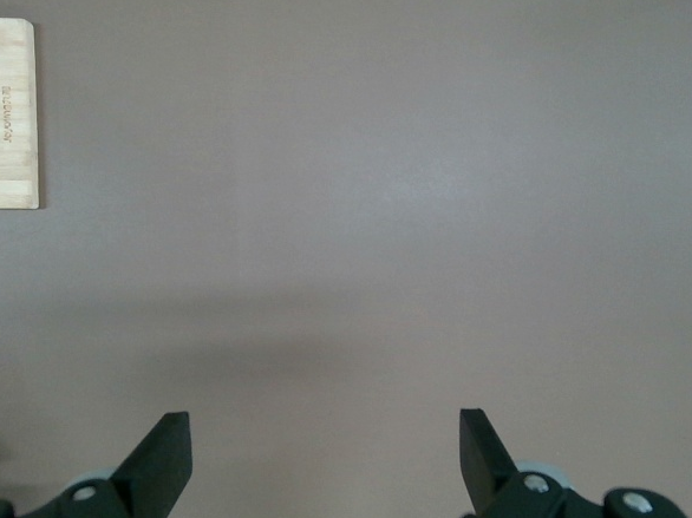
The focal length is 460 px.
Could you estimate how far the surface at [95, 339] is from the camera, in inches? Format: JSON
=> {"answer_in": 24.0}
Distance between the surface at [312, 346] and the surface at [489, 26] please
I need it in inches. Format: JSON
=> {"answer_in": 18.9}
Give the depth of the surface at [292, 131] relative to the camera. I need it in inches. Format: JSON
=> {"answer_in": 23.4}
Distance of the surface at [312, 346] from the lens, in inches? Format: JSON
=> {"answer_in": 24.0}
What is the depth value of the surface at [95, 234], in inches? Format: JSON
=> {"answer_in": 23.7}
